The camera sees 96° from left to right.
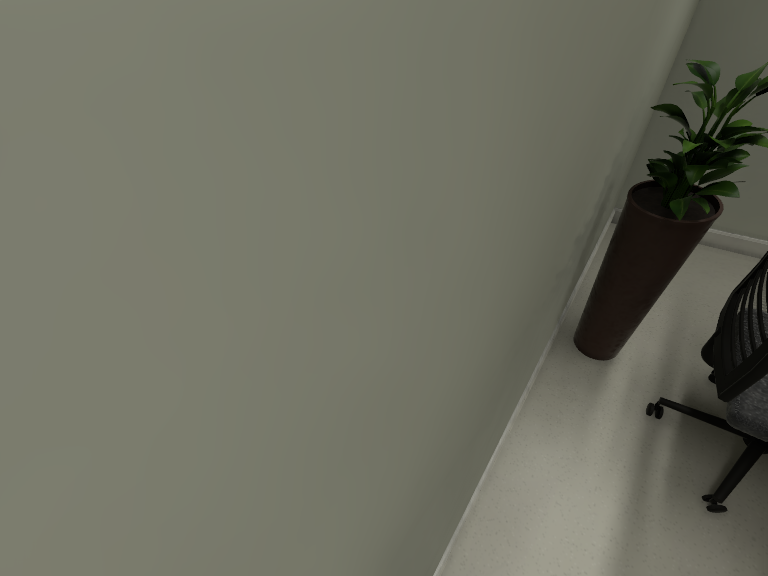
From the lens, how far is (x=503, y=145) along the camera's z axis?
20.9 centimetres

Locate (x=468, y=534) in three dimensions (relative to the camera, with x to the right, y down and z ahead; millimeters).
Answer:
(277, 808, 1142)

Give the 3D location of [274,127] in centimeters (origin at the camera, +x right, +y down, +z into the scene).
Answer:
(-2.6, -3.8, 8.2)

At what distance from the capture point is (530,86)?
0.21m

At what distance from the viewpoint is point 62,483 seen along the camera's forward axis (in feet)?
0.24

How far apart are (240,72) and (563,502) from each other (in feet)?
4.86

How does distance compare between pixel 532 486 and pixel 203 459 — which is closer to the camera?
pixel 203 459

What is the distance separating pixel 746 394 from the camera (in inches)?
36.29

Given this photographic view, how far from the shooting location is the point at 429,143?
0.461 feet

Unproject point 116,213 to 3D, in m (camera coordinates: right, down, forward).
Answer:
(-0.048, -0.013, 0.063)

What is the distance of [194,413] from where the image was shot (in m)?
0.09

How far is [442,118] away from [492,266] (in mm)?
170

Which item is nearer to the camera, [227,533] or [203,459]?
[203,459]

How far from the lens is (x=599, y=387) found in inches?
56.24

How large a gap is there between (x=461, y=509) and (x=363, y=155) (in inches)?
43.51

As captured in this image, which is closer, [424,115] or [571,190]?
[424,115]

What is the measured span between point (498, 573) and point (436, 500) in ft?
2.72

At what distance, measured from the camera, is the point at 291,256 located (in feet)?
0.33

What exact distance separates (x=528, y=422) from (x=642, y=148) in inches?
60.47

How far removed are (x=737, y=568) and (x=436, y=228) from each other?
5.092ft

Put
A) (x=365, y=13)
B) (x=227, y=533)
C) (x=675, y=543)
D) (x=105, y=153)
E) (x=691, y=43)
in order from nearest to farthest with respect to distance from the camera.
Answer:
(x=105, y=153) → (x=365, y=13) → (x=227, y=533) → (x=675, y=543) → (x=691, y=43)

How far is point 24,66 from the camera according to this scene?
4.8 cm

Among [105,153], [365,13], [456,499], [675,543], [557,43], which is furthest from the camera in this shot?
[675,543]
